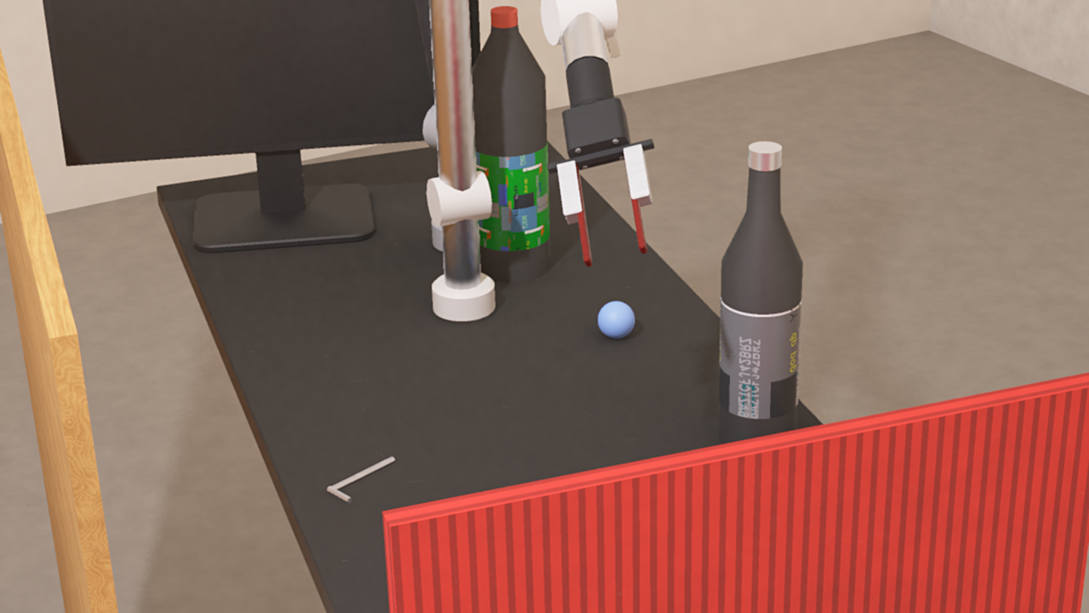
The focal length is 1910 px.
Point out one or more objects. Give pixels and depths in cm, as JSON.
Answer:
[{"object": "hex key", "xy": [356, 478], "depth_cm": 180.9}, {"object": "bottle", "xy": [760, 312], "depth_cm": 177.0}]

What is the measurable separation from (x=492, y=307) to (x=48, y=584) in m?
1.544

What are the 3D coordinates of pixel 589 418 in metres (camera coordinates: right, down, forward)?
(0.045, 0.112, 1.909)

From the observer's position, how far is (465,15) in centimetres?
198.2

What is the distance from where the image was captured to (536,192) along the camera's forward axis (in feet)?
7.103

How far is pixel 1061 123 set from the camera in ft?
17.251

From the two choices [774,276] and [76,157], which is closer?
[774,276]

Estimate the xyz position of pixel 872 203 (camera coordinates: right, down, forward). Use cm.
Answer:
(82.1, -25.9, 478.5)

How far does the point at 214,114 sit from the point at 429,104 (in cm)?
25.9

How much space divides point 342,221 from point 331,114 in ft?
0.433

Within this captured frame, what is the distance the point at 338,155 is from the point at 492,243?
304.7cm

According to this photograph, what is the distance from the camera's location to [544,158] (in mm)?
2164

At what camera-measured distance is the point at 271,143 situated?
2331 mm

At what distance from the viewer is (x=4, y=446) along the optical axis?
3.786 m

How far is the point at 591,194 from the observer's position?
7.982ft

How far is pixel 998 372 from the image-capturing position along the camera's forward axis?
13.000ft

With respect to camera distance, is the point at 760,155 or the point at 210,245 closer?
the point at 760,155
